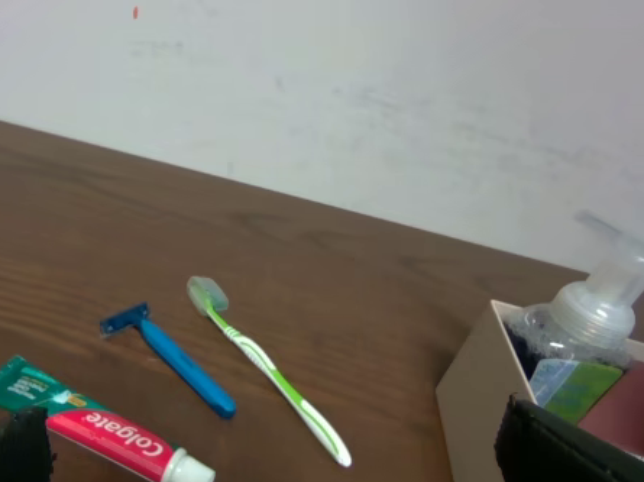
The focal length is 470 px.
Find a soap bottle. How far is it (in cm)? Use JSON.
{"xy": [575, 327], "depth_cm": 27.7}
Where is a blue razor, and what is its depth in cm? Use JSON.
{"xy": [135, 317], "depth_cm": 34.6}
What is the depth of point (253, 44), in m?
0.540
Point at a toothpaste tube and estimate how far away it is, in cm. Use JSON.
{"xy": [19, 388], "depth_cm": 27.3}
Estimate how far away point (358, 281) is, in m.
0.486
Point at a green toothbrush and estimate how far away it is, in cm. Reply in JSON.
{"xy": [206, 294], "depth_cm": 38.4}
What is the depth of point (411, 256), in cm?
56.2
